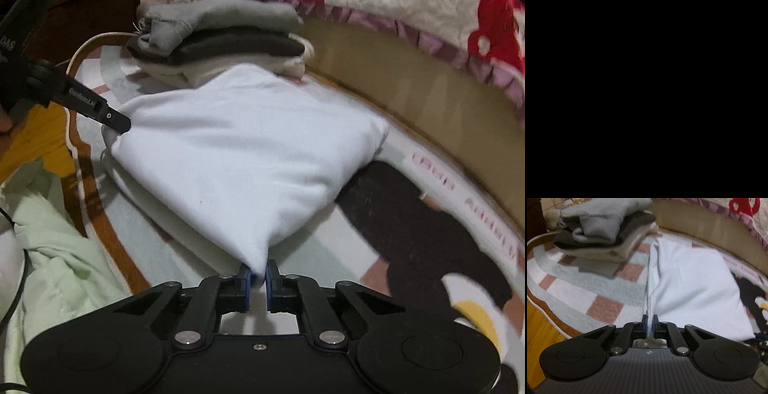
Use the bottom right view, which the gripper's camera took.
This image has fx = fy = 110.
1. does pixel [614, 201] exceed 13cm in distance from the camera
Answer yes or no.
Yes.
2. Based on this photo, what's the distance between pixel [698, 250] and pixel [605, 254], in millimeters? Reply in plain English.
From pixel [698, 250] to pixel [605, 254] it is 263mm.
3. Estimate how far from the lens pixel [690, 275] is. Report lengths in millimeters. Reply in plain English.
Relative to the camera, pixel [690, 275] sits at a depth of 206mm.
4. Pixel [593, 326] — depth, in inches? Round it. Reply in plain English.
The depth of pixel [593, 326] is 8in.
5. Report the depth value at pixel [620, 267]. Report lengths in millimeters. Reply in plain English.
Measured from the camera, pixel [620, 267] is 299mm away.
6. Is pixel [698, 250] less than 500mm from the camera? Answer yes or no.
Yes.
